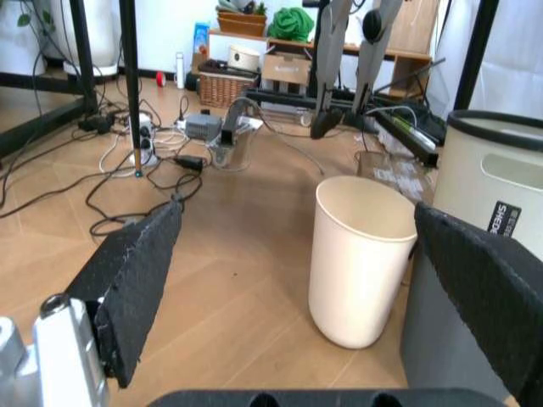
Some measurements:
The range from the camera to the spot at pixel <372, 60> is 1207mm.
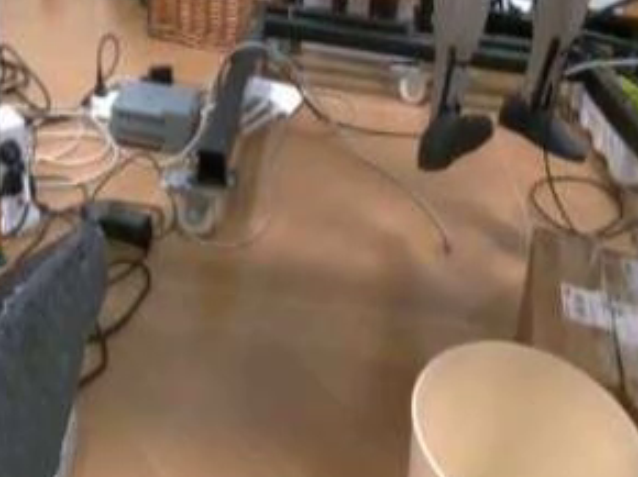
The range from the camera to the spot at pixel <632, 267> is 1029mm.
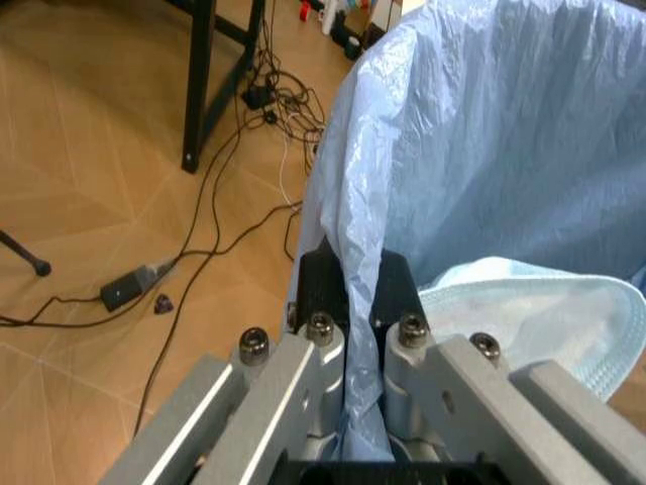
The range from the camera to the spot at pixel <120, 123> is 1242mm.
